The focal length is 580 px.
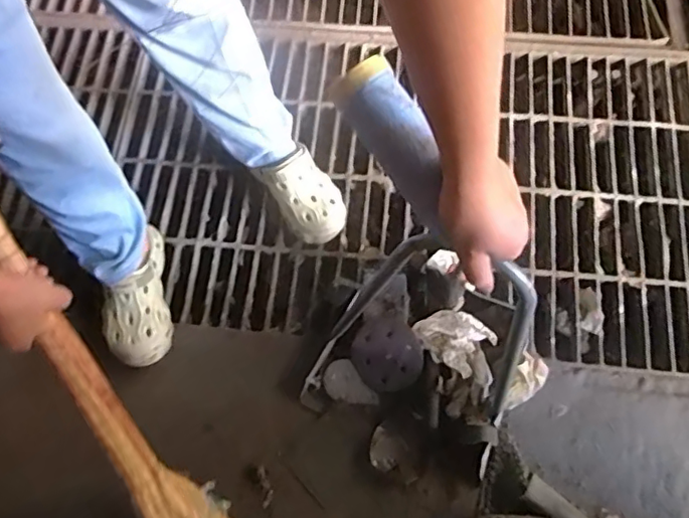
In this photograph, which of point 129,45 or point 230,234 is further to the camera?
point 129,45

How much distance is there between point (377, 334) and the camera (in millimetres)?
945

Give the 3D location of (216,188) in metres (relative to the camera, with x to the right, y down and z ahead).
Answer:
(-0.248, -0.136, 1.117)

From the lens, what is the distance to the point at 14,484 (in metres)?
0.96

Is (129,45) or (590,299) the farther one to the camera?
(129,45)

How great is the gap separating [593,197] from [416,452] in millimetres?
577

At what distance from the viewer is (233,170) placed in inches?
44.13

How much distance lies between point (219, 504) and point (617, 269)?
77.9 centimetres

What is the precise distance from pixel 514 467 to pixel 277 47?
929 millimetres

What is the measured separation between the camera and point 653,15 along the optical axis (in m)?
1.29

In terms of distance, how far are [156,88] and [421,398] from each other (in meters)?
0.81

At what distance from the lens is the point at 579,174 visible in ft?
3.77

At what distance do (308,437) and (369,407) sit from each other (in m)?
0.11

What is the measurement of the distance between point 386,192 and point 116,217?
1.649 feet

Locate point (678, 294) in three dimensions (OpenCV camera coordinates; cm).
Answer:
(57.4, 6.1, 105.4)

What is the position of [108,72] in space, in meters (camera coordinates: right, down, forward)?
(-0.505, -0.397, 1.216)

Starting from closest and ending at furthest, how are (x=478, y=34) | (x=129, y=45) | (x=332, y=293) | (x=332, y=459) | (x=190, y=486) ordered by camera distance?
(x=478, y=34) → (x=190, y=486) → (x=332, y=459) → (x=332, y=293) → (x=129, y=45)

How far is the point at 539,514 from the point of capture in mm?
872

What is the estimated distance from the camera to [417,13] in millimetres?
338

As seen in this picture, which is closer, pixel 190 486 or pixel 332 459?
pixel 190 486

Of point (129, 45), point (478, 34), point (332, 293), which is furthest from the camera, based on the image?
point (129, 45)

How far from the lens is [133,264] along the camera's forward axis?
93.0cm

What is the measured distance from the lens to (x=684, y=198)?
1131mm
